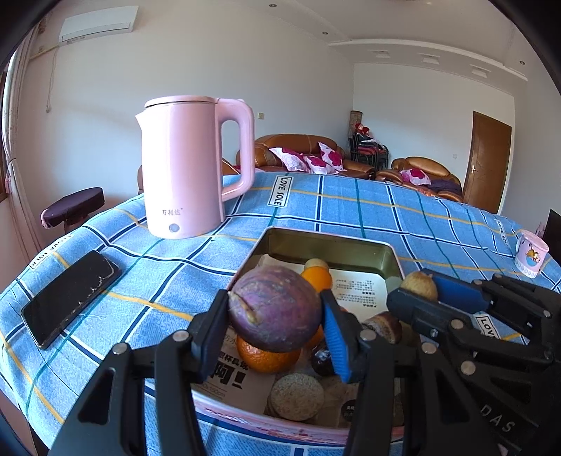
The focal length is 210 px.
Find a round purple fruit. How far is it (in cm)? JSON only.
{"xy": [273, 308], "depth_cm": 9.1}
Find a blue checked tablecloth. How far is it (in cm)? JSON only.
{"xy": [350, 210], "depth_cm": 38.0}
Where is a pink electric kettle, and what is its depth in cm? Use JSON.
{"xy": [186, 175], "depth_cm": 27.9}
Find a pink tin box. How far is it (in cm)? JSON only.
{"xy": [329, 245], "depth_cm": 24.5}
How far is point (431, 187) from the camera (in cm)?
257.8
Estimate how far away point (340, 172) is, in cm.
274.9
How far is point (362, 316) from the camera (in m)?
0.187
